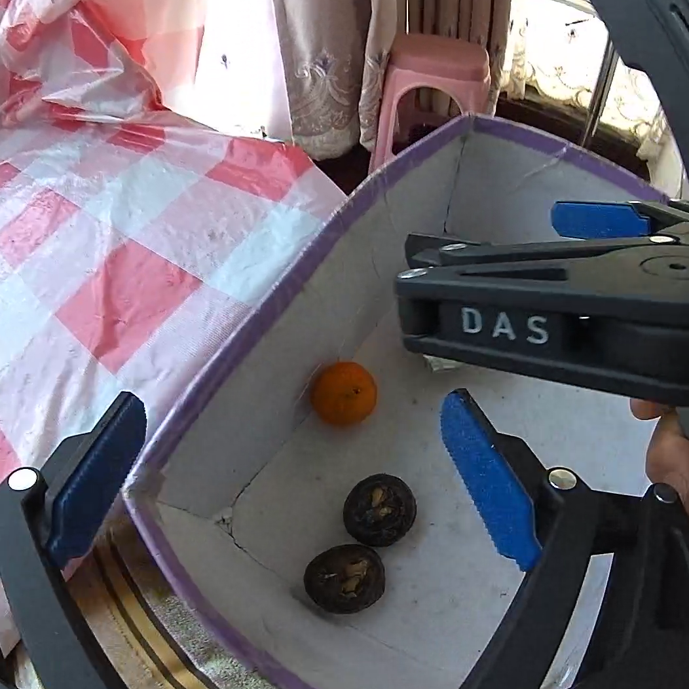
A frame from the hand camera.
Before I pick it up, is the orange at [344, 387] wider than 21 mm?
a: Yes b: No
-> a
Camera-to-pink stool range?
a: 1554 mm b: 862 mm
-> b
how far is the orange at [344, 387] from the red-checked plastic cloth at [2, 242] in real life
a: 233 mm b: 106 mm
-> a
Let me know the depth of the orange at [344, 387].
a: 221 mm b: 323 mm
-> a
